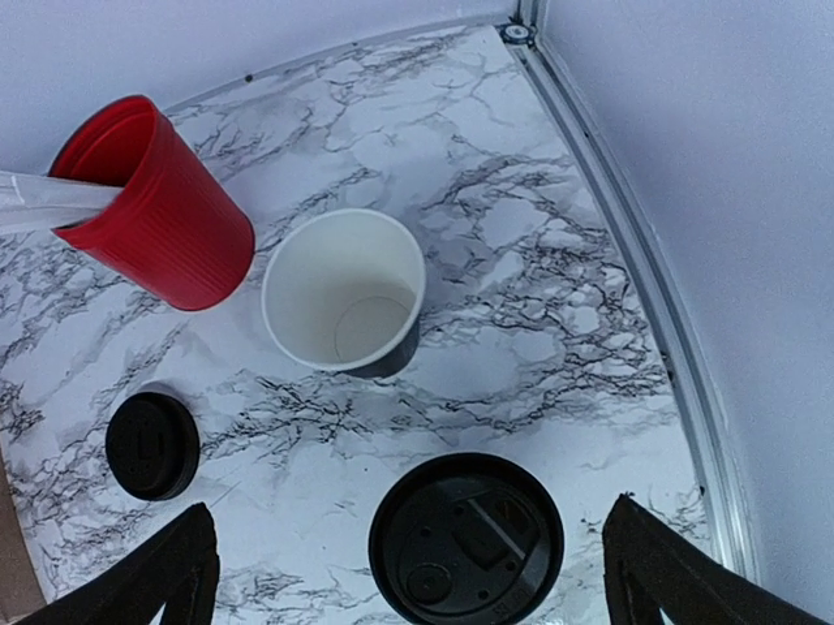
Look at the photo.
* **in-plane offset from the gripper axis to the red cup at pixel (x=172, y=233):** 153 millimeters to the left, 16 millimeters up
* **camera depth of the red cup:** 266 millimeters
